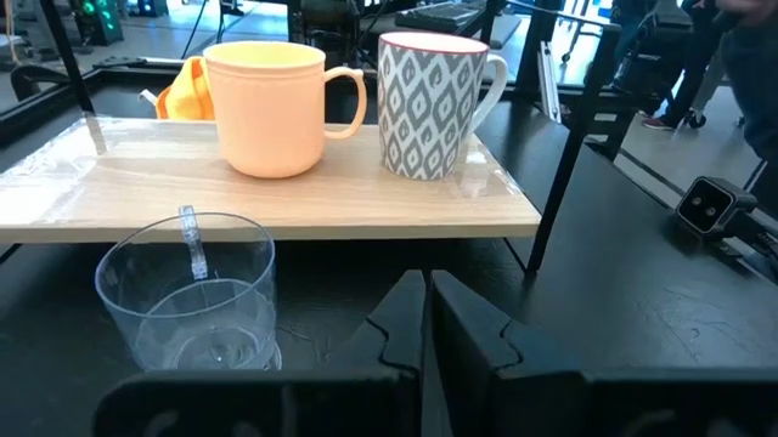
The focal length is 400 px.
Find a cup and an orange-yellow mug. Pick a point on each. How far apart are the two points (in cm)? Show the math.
Cup: pixel (430, 62), depth: about 27.3 cm
Orange-yellow mug: pixel (269, 77), depth: about 26.3 cm
Gap in the image plane: about 11.0 cm
Depth gap = 27.3 - 26.3 = 1.0 cm
Straight-line distance = sqrt(gap in the image plane^2 + depth gap^2) = sqrt(11.0^2 + 1.0^2) = 11.0 cm
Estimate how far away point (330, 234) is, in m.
0.273
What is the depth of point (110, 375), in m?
0.217
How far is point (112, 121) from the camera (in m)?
0.390
